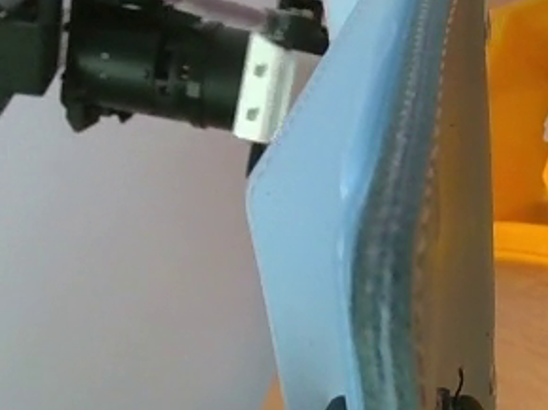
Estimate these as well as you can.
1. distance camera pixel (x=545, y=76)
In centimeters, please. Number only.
51.3
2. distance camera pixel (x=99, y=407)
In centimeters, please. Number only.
88.5
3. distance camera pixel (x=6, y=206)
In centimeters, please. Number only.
84.4
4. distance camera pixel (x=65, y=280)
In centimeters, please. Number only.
86.6
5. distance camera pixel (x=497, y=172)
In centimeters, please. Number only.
50.2
